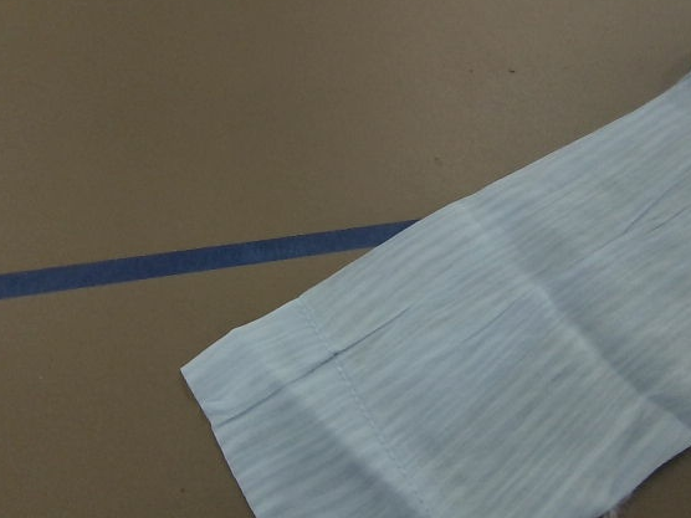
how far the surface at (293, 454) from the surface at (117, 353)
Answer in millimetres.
70
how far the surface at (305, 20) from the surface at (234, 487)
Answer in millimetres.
215
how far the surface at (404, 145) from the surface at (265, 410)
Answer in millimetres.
129
